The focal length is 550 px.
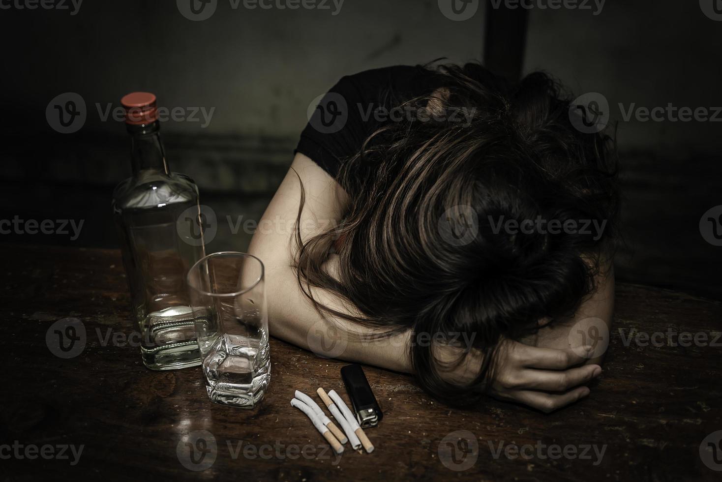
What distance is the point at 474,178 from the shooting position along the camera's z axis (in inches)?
30.4

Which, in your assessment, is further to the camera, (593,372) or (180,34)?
(180,34)

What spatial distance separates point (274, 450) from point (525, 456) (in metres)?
0.33

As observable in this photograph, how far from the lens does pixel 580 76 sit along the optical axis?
170cm

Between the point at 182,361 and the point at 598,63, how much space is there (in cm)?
148

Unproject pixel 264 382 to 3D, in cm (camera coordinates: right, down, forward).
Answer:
(-14, 20, 80)

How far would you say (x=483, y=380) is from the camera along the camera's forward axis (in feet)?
2.55

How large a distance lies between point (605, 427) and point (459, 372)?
0.68 ft

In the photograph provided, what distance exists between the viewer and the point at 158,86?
1.93m

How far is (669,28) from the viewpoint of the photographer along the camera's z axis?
1.58 m

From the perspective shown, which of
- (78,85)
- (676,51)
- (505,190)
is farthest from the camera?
(78,85)

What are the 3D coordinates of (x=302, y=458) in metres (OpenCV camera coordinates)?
(-0.08, 0.28, 0.71)

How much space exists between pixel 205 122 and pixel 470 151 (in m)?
1.36

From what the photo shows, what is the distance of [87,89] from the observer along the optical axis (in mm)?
1986

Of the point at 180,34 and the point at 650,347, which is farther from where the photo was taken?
the point at 180,34

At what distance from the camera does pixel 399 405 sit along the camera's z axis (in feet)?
2.59

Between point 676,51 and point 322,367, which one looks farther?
point 676,51

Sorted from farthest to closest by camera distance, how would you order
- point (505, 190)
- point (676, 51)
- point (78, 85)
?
point (78, 85) > point (676, 51) > point (505, 190)

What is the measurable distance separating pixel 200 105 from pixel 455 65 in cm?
114

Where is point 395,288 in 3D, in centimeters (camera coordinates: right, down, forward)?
(5, 7, 82)

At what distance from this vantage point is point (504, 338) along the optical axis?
779mm

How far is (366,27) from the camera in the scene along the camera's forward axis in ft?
5.65

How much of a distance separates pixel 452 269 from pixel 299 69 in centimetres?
125
